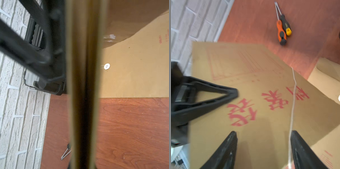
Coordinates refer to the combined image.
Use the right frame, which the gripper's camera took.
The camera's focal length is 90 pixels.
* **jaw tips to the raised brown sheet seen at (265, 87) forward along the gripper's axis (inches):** 4
